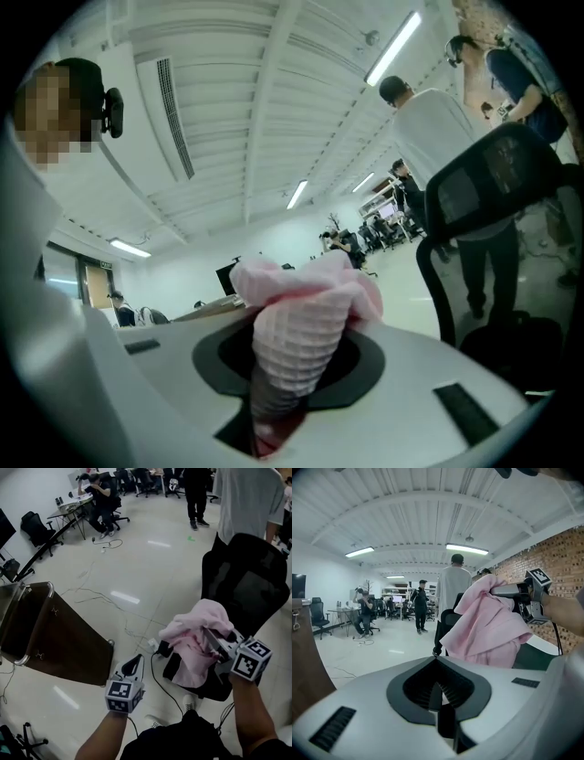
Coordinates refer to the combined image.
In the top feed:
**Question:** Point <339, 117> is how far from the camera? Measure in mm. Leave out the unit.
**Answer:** 2012

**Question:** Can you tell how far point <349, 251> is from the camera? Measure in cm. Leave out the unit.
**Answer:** 264.3

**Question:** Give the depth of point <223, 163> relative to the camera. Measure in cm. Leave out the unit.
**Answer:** 197.6

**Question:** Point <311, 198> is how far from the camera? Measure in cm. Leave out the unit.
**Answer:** 512.6

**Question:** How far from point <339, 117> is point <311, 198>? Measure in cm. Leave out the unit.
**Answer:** 321.9

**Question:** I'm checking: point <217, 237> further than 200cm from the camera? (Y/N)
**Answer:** Y

